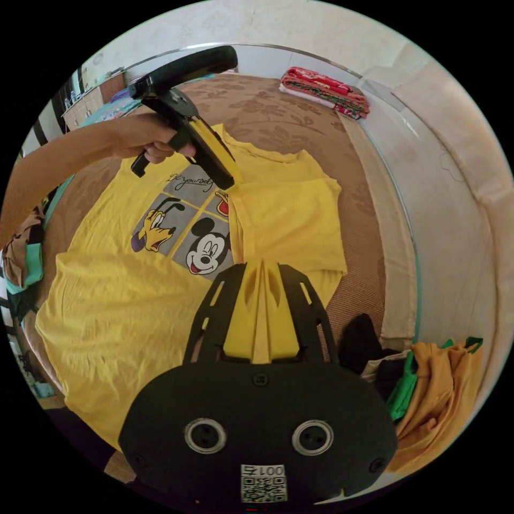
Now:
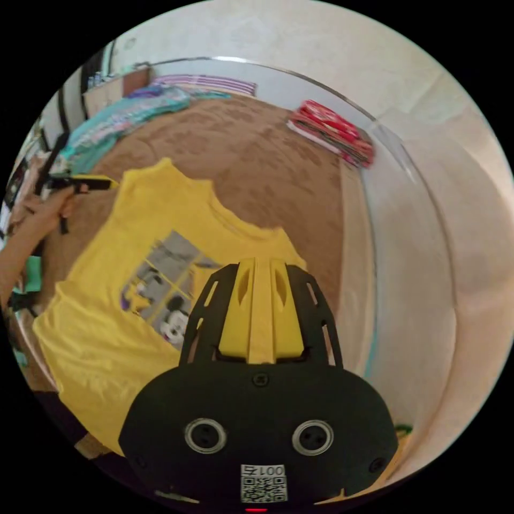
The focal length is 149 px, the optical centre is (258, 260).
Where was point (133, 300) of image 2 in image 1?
[148, 237]
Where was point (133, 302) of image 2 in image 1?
[149, 238]
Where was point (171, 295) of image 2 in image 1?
[197, 219]
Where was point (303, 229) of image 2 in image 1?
[323, 157]
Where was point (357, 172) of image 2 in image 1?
[356, 122]
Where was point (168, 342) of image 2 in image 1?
[198, 274]
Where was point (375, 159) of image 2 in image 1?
[370, 108]
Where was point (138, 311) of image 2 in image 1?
[156, 247]
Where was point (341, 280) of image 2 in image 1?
[372, 201]
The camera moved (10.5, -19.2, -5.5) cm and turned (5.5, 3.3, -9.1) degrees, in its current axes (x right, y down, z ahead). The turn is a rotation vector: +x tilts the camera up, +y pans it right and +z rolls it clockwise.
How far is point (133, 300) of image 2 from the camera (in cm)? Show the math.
In image 1: (148, 237)
Lens distortion: too large to triangulate
Estimated depth: about 34.9 cm
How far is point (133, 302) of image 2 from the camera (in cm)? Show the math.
In image 1: (149, 238)
Lens distortion: too large to triangulate
Estimated depth: about 34.8 cm
